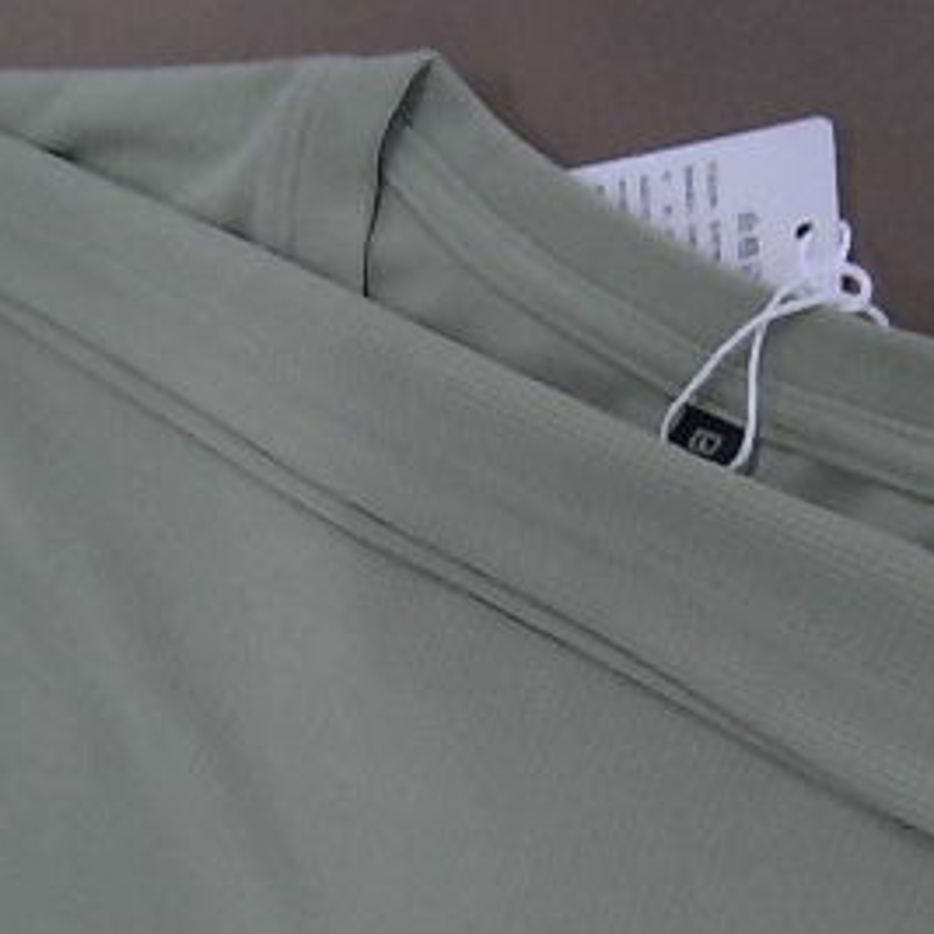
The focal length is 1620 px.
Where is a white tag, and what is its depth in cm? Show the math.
Pixel: (729, 194)
Opposite edges: (699, 140), (726, 263)
Apparent size = sqrt((726 - 699)^2 + (263 - 140)^2) = 126 px
True size: about 2.4 cm
Depth = focal length * true size / apparent size = 1620 * 2.4 / 126 = 30.9 cm
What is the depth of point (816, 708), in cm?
30.6
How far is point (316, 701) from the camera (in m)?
0.352
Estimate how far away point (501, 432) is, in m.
0.327
